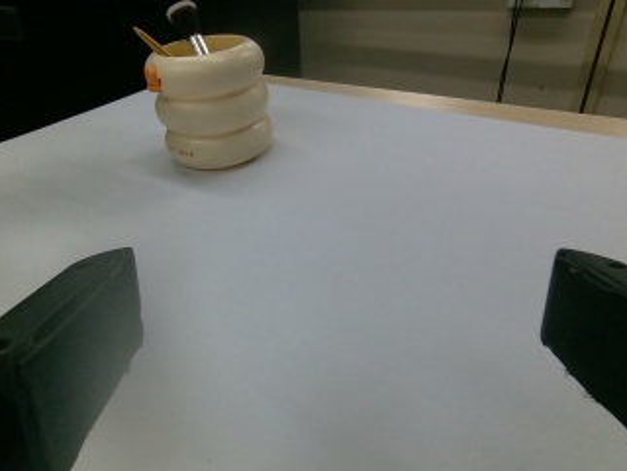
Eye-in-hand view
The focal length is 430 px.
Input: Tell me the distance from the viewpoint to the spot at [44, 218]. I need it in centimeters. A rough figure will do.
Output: 34 cm.
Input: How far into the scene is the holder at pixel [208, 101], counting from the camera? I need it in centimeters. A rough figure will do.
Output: 35 cm.
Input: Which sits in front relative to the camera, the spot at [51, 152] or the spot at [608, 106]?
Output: The spot at [51, 152].
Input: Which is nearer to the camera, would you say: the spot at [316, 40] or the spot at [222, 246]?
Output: The spot at [222, 246].
